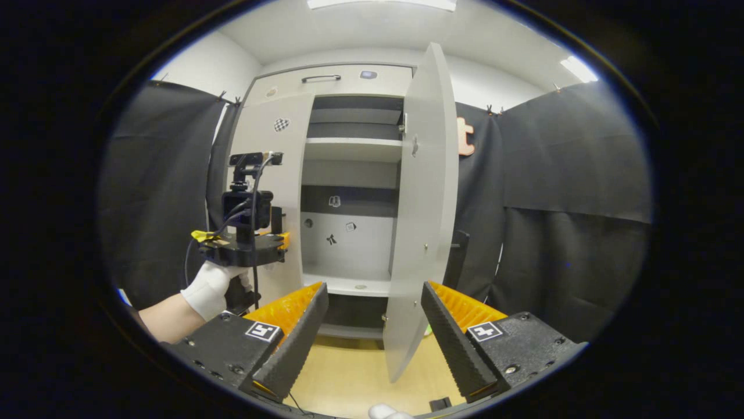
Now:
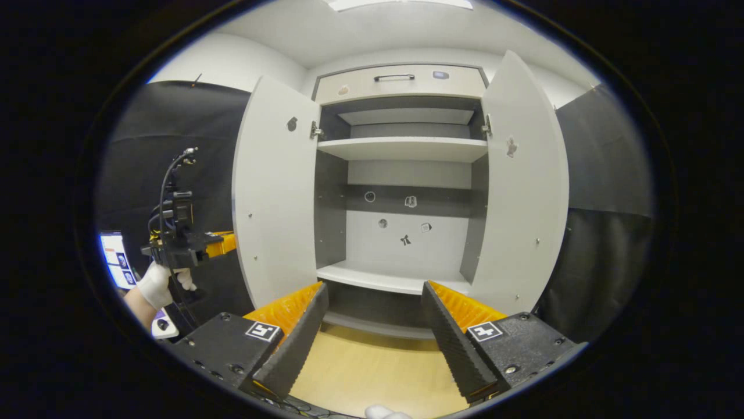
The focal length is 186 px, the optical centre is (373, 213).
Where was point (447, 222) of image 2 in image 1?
[371, 221]
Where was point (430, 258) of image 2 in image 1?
[357, 257]
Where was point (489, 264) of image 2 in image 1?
[399, 264]
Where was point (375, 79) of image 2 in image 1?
[303, 80]
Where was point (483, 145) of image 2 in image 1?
[397, 145]
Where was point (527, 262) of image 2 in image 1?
[421, 266]
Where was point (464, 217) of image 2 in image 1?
[388, 216]
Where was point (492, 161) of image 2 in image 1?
[404, 161]
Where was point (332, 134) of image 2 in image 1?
hidden
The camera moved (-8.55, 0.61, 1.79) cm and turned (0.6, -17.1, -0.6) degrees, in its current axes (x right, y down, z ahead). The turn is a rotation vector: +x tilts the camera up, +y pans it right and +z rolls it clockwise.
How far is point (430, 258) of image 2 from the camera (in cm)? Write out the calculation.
Same point in image 1: (357, 257)
Lens distortion: too large to triangulate
Depth by eye ≈ 77.4 cm
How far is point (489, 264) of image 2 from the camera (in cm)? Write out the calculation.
Same point in image 1: (399, 264)
Lens distortion: too large to triangulate
Depth by eye ≈ 33.9 cm
